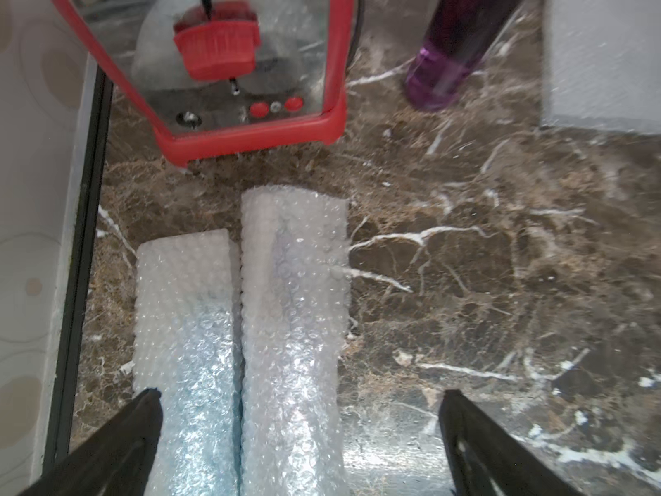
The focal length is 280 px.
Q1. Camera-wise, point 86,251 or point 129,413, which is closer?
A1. Point 129,413

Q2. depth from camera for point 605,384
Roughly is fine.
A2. About 10 inches

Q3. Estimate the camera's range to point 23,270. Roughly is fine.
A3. About 9 inches

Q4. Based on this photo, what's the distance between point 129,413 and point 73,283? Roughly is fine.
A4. About 12 inches

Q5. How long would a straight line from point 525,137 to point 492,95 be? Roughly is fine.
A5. About 2 inches

